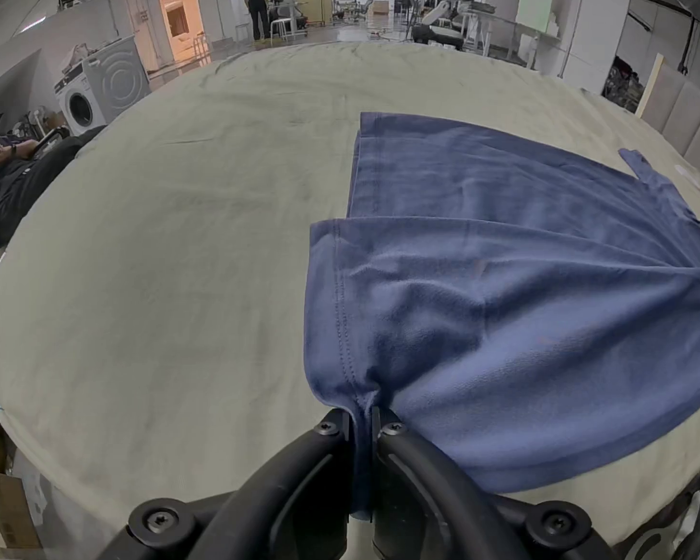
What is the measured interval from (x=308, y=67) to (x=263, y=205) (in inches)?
17.93

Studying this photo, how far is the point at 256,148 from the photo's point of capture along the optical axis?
0.252 metres

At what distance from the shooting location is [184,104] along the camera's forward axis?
398mm

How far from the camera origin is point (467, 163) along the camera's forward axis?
0.214 meters

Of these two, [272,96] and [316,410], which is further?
[272,96]

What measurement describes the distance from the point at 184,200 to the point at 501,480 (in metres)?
0.306

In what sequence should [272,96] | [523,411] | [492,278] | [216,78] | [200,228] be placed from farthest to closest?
[216,78] > [272,96] > [200,228] > [492,278] > [523,411]

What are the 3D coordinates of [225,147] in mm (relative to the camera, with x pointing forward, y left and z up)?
(261, 138, 147)

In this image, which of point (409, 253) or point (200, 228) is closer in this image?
point (409, 253)

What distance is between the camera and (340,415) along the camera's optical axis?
9.5 centimetres

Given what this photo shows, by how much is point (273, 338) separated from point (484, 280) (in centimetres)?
12.2

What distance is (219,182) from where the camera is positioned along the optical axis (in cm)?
22.2

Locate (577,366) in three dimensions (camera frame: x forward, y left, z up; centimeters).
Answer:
(11.1, -12.6, -4.7)

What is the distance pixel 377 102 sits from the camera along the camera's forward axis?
0.311 metres

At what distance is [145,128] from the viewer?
1.173ft

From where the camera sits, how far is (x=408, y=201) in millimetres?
189

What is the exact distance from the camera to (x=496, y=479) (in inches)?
3.89

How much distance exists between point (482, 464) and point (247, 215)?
218 mm

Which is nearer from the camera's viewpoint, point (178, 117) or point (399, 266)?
point (399, 266)

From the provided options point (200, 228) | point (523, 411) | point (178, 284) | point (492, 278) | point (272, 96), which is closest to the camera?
point (523, 411)

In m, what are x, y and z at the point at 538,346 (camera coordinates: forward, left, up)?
(0.116, -0.097, -0.033)

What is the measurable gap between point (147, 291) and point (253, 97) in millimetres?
354

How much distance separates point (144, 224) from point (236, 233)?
0.107 m
